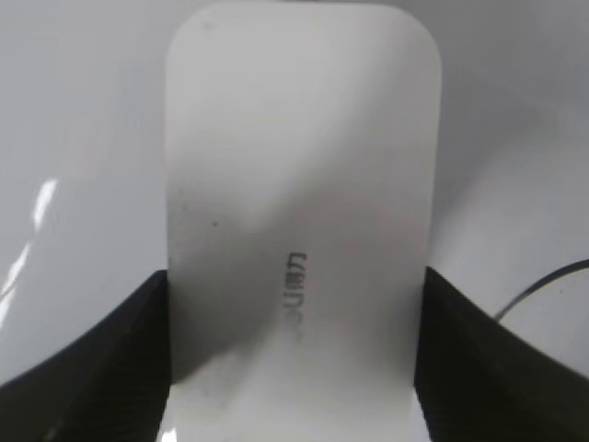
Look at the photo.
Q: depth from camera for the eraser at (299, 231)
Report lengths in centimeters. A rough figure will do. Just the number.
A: 10
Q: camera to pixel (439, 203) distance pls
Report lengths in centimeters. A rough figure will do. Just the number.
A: 17
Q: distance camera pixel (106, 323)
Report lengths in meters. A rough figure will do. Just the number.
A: 0.09
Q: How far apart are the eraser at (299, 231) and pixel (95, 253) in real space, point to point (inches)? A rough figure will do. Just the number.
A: 5
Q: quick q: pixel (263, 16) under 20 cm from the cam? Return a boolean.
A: True
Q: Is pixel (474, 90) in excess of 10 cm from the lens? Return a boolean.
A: True
